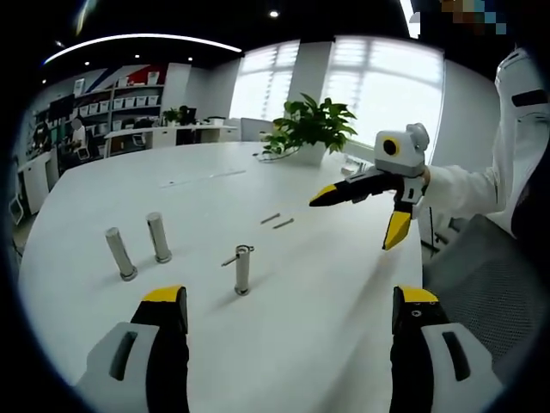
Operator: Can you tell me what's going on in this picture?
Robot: A fisheye view shows black, white and yellow gripper fingers over a white table with small metal pins, while a person on the right reaches in with another gripper device and office shelves stand in the background.
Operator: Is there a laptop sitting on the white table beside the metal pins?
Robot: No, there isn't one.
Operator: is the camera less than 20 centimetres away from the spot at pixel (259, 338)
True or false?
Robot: True.
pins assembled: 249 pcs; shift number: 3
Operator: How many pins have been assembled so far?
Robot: So far, 249 pins have been assembled.
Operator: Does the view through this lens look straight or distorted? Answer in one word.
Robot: Distorted
